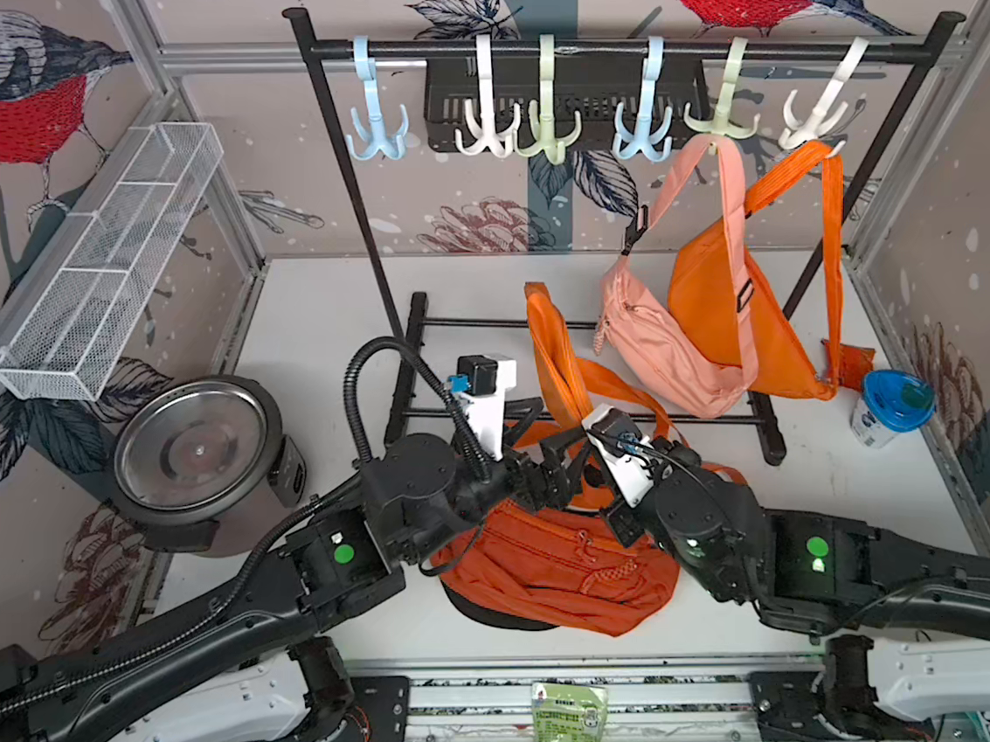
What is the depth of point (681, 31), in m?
0.955
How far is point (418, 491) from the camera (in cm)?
47.7
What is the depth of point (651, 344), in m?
0.939
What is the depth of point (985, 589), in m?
0.452
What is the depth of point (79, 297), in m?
0.752
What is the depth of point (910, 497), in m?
0.919
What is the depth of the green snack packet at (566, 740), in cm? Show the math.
Endpoints: (530, 738), (601, 741)
Actual size: about 8.0 cm
Size in the image = sqrt((601 - 530)^2 + (741 - 738)^2) = 71 px
Focal length: about 640 px
Distance = focal length * actual size / size in the image = 640 * 8.0 / 71 = 72.1 cm
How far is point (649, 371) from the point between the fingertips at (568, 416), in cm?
32.4
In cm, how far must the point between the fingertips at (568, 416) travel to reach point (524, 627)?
32.9
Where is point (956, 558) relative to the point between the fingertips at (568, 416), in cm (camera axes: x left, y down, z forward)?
-28.0, 7.7, -17.4
